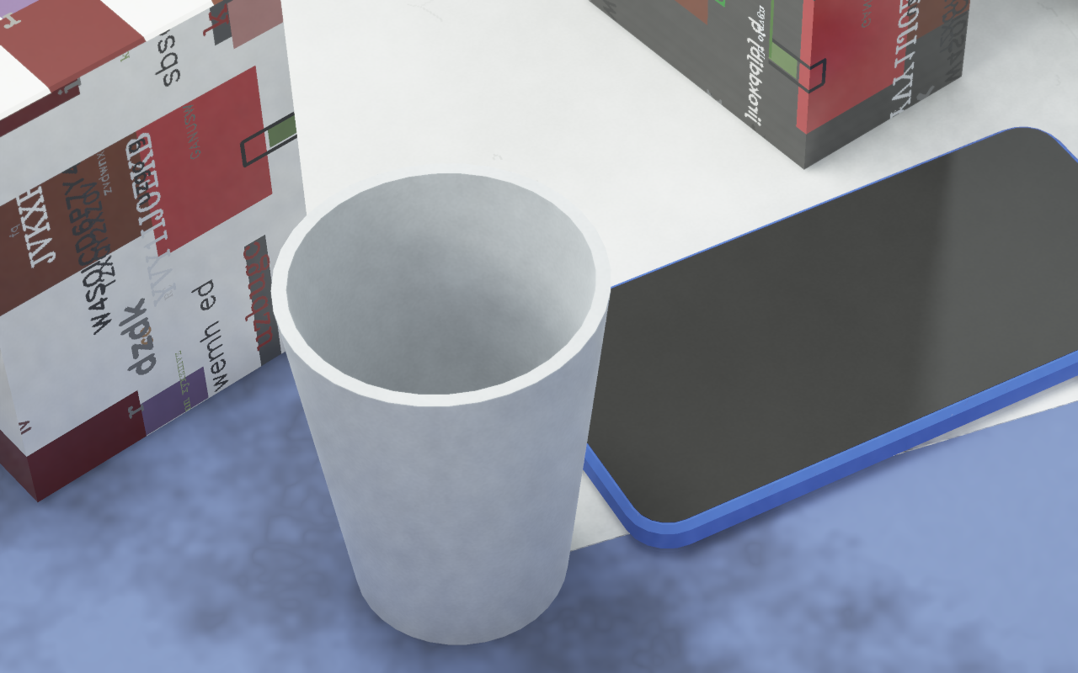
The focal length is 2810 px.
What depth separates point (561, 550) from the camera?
600 millimetres

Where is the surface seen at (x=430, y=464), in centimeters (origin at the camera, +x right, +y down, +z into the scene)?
(-2.1, 2.5, 55.1)

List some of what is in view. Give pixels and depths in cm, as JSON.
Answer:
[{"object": "phone", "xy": [836, 337], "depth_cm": 65.4}]

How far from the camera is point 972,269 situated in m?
0.67

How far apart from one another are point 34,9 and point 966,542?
0.23 meters

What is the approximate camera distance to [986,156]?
2.280 ft

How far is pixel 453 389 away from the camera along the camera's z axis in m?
0.62

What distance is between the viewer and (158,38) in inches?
22.74

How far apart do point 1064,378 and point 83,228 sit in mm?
228

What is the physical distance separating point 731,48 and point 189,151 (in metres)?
0.16

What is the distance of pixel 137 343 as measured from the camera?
628mm

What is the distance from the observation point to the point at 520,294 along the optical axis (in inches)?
23.38

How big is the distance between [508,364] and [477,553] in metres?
0.05

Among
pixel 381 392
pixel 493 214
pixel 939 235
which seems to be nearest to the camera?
pixel 381 392

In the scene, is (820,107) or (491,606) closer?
(491,606)

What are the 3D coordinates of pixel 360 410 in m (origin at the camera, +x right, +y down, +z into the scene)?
(-0.034, 0.014, 0.542)

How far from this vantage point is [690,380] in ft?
2.12

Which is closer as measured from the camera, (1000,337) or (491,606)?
(491,606)
